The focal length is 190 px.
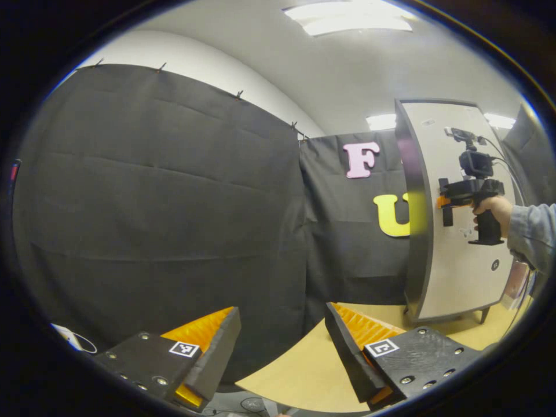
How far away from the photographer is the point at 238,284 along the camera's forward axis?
82.0 centimetres

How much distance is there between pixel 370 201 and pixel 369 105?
2.452 meters

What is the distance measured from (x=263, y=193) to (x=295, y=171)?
46.6 cm

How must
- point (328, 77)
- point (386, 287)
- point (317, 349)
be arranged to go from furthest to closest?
1. point (328, 77)
2. point (386, 287)
3. point (317, 349)

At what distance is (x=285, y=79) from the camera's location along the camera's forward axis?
2.026m

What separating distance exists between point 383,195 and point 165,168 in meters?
1.388

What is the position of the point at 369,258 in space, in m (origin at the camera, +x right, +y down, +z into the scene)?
(0.630, 0.391, 1.126)

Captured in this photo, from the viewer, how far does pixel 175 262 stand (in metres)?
0.592

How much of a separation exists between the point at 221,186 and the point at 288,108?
2198 mm

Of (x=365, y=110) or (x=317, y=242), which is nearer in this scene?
(x=317, y=242)

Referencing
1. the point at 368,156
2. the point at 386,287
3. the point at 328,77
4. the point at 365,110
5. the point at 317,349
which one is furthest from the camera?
the point at 365,110

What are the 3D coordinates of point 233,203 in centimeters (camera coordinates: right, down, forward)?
(-21.5, -2.7, 87.9)

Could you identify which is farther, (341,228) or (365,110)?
(365,110)

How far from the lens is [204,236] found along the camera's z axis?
72.2 cm

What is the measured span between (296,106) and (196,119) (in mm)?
2443

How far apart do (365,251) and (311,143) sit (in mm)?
1146

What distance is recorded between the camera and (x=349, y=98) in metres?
2.341

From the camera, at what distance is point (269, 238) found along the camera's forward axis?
1051 mm

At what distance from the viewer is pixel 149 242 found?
0.524 m

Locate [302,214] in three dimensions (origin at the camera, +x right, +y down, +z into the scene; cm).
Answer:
(18.2, 4.6, 136.0)

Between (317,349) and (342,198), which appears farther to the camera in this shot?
(342,198)

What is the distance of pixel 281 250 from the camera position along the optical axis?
1.113 metres

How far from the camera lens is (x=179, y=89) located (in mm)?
650
